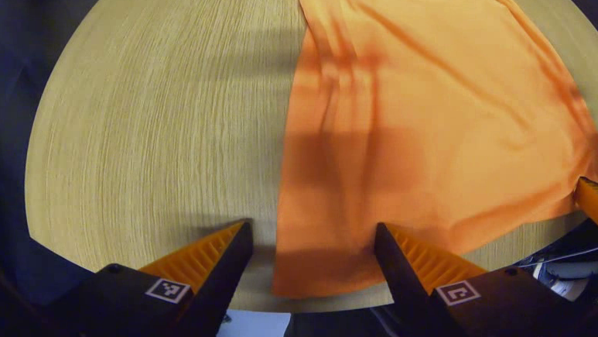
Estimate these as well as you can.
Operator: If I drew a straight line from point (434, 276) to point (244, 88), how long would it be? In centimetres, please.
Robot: Around 18.9 cm, point to point.
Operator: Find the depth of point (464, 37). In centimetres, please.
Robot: Somewhere near 16.5 cm.
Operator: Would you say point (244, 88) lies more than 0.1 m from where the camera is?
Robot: Yes.
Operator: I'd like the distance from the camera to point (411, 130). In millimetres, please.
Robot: It's about 159 mm away.
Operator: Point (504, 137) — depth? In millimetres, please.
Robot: It's about 148 mm away.
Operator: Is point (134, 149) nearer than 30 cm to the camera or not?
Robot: Yes.
